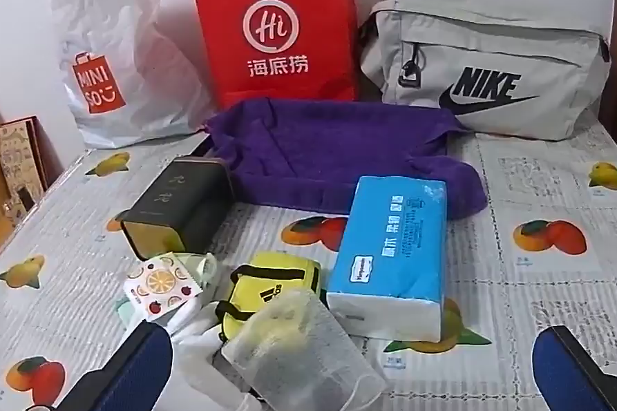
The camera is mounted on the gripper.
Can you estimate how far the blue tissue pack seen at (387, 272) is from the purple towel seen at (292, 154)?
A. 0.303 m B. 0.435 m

A

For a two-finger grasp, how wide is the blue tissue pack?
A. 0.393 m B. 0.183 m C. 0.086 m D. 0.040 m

C

